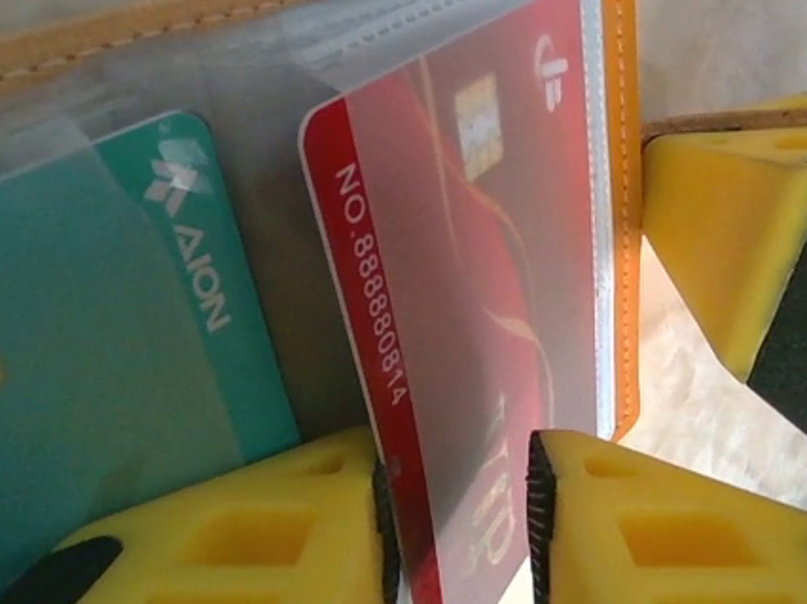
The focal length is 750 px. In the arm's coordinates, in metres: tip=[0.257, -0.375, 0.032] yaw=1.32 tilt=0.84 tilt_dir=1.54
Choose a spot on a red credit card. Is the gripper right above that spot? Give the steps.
Red credit card: pixel (449, 167)
Spot straight below the gripper: (456, 457)
Offset right in the picture ≈ 0.001 m
Offset up in the picture ≈ 0.037 m
Picture right, in the arm's axes = (cos(yaw), sin(yaw)) = (cos(1.32), sin(1.32)) = (0.248, 0.969)
Picture up, in the arm's axes = (-sin(yaw), cos(yaw)) = (-0.969, 0.248)
Move = offset right × picture right + offset up × picture up = 0.001 × (0.248, 0.969) + 0.037 × (-0.969, 0.248) = (-0.036, 0.010) m
New position = tip + move = (0.257, -0.375) + (-0.036, 0.010) = (0.221, -0.365) m
Length of the move = √((-0.036)² + 0.010²) = 0.037 m
Lined up (within 0.02 m)? 0.037 ≥ 0.02, so no
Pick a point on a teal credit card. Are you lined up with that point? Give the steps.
Teal credit card: pixel (71, 364)
Spot straight below the gripper: (456, 457)
Offset right in the picture ≈ -0.040 m
Offset up in the picture ≈ 0.026 m
Picture right, in the arm's axes = (cos(yaw), sin(yaw)) = (cos(1.32), sin(1.32)) = (0.248, 0.969)
Picture up, in the arm's axes = (-sin(yaw), cos(yaw)) = (-0.969, 0.248)
Move = offset right × picture right + offset up × picture up = -0.040 × (0.248, 0.969) + 0.026 × (-0.969, 0.248) = (-0.035, -0.032) m
New position = tip + move = (0.257, -0.375) + (-0.035, -0.032) = (0.222, -0.407) m
Length of the move = √((-0.035)² + (-0.032)²) = 0.047 m
Lined up (within 0.02 m)? 0.047 ≥ 0.02, so no
